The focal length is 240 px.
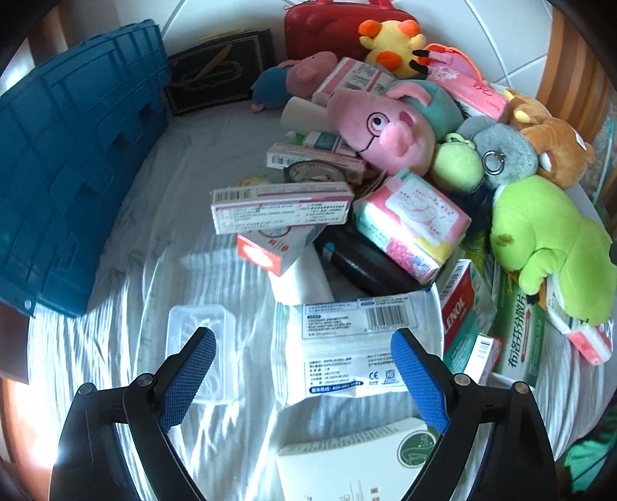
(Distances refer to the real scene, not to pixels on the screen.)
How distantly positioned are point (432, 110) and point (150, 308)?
381 mm

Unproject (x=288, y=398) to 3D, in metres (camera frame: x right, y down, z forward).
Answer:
(-0.010, 0.083, 0.129)

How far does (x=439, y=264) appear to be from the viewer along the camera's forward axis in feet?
0.536

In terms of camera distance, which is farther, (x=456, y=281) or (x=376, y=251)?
(x=376, y=251)

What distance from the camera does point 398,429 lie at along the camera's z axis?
0.136m

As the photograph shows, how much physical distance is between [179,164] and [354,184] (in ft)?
1.046

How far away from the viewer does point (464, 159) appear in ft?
0.640

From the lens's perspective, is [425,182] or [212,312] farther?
[212,312]

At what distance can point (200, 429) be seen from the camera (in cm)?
16.4

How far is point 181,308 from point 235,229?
0.121 metres

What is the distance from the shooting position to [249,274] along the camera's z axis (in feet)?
0.787

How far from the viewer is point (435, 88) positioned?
0.644 ft

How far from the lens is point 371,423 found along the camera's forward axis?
0.534ft

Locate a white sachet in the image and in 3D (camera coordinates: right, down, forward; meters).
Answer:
(358, 342), at (0.033, 0.048, 0.136)

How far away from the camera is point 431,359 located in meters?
0.080

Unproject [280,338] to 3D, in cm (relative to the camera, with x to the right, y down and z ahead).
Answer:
(-1.6, 5.1, 15.4)

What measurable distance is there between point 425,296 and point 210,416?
0.208 metres

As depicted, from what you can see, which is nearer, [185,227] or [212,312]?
[212,312]
